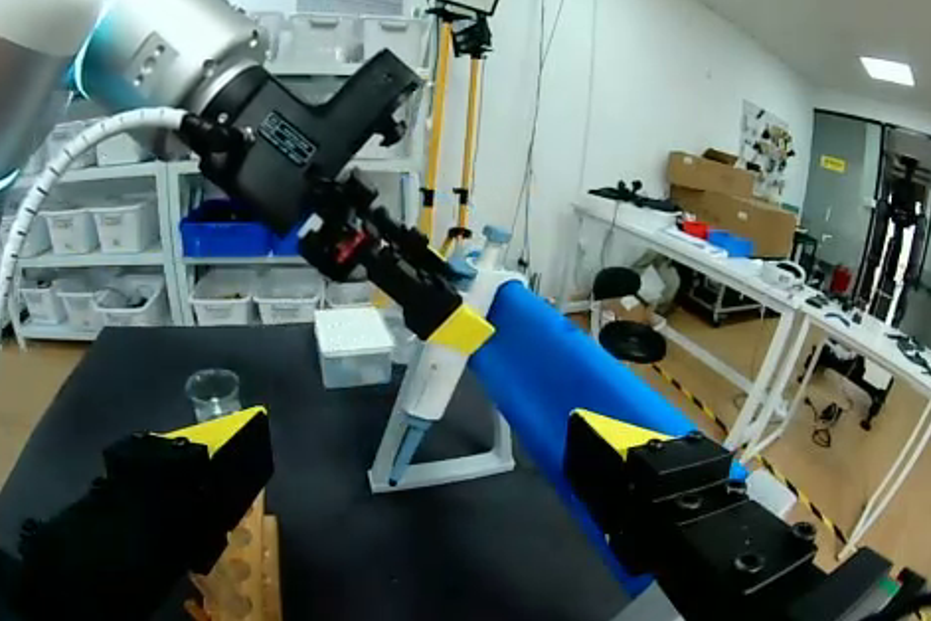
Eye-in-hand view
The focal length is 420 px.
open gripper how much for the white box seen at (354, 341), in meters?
0.102m
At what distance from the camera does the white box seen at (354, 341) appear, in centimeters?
57.9cm
